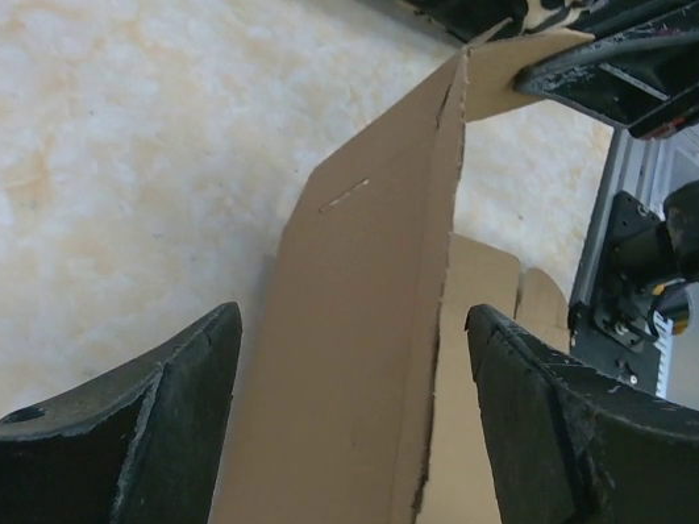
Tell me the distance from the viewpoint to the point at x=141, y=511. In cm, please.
8.3 cm or so.
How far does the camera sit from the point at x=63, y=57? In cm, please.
Its depth is about 39.9 cm.
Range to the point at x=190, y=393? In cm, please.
The point at x=190, y=393 sits about 10.5 cm away.
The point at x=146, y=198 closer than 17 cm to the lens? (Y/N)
N
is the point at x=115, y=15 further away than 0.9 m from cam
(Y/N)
N
